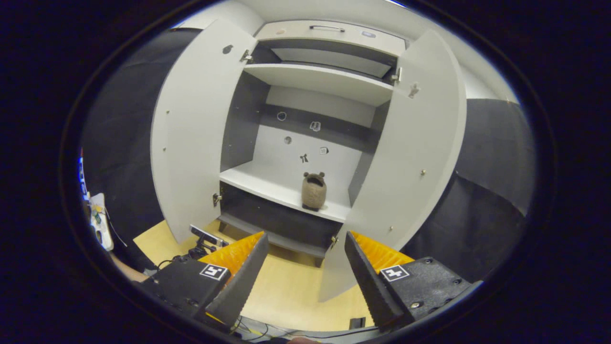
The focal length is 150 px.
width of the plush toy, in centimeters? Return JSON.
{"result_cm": 7}
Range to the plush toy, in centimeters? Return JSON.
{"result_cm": 43}
